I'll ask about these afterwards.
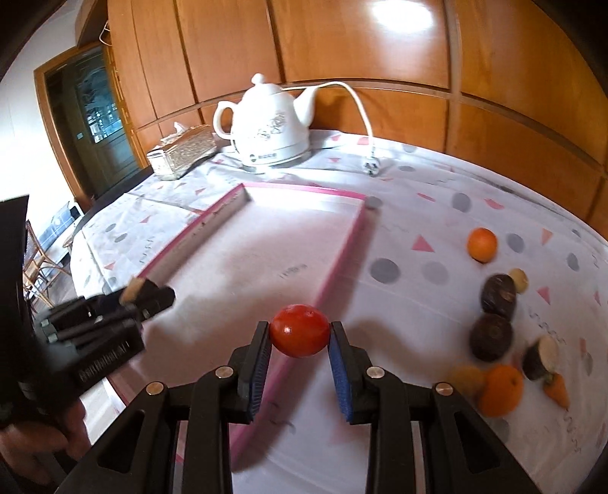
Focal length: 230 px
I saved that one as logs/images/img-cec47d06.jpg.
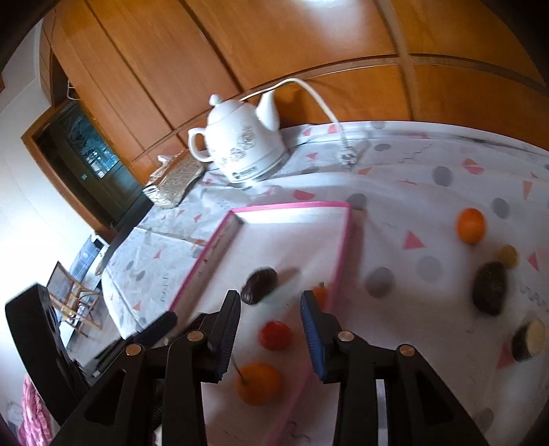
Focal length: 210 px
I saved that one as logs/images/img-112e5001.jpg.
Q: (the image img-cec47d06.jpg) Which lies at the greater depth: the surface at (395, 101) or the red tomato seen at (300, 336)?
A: the surface at (395, 101)
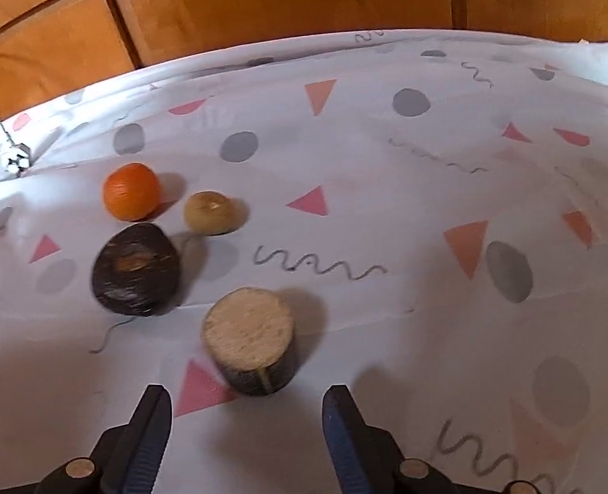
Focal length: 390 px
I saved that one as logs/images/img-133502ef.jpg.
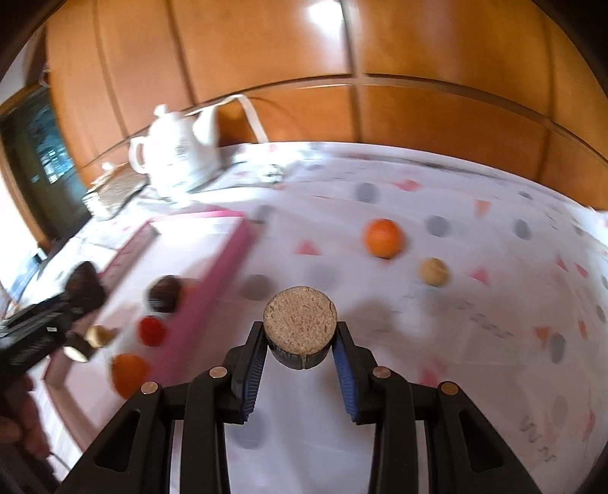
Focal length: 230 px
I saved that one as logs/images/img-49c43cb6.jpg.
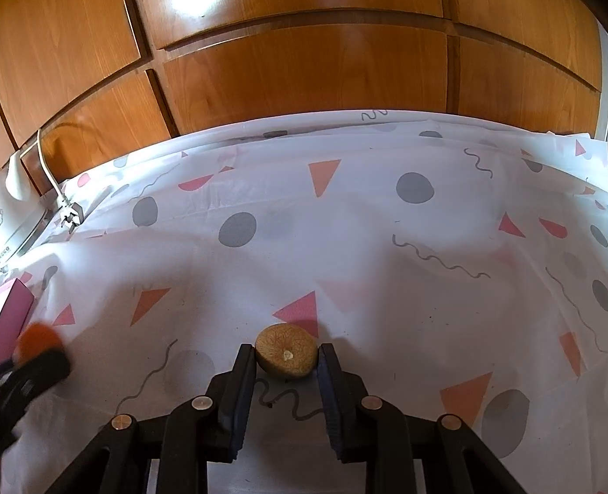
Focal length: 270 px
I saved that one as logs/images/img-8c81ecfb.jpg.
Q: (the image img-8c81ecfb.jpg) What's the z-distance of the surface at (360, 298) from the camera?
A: 14.0 centimeters
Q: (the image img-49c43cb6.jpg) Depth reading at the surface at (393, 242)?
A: 20.6 centimeters
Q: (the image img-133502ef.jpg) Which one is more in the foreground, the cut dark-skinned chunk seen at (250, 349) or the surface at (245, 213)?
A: the cut dark-skinned chunk seen at (250, 349)
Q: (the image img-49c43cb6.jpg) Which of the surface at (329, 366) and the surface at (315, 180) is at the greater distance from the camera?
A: the surface at (315, 180)
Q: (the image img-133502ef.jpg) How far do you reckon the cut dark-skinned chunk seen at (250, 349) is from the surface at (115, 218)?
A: 16.2 centimeters
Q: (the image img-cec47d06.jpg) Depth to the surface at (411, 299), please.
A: 18.9 centimeters
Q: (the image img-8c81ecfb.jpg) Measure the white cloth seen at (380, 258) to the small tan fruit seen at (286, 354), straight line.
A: 8.3 centimeters
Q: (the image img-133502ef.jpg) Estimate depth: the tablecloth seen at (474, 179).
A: 22.8 centimeters
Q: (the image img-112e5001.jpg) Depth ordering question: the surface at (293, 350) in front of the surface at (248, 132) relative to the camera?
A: yes
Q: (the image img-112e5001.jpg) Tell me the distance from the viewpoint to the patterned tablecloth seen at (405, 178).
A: 23.9 centimeters
